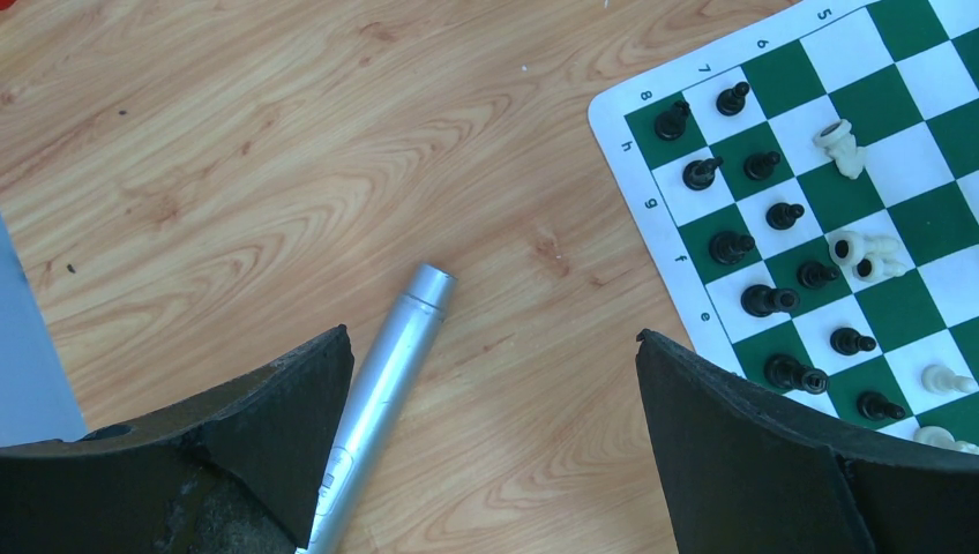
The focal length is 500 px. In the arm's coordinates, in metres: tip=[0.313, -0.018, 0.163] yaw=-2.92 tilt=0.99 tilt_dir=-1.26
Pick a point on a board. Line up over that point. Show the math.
Board: pixel (868, 62)
Where the gripper would land: (529, 334)
Gap right in the image ~ 0.196 m
Gap up in the image ~ 0.158 m
Image right, in the arm's axes = (cos(yaw), sin(yaw)) = (cos(-2.92), sin(-2.92)) = (-0.976, -0.220)
Image up, in the arm's axes = (-sin(yaw), cos(yaw)) = (0.220, -0.976)
Move = gap right * image right + gap up * image up = 0.196 * (-0.976, -0.220) + 0.158 * (0.220, -0.976) = (-0.157, -0.197) m
New position = tip + move = (0.313, -0.018) + (-0.157, -0.197) = (0.156, -0.215) m
Distance to move = sqrt((-0.157)**2 + (-0.197)**2) = 0.252 m
Lined up to begin with (within 0.02 m)? 0.252 >= 0.02, so no
